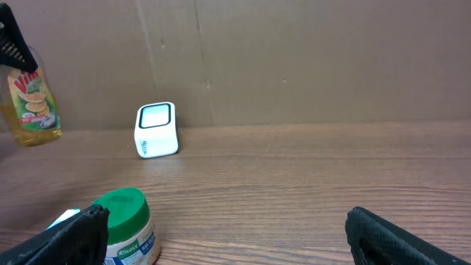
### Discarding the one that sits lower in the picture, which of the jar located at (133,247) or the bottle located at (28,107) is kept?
The bottle

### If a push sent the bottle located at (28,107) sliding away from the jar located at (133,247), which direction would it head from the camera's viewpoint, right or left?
Left

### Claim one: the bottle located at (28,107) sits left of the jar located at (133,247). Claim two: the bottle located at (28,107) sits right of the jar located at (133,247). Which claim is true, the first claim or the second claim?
The first claim

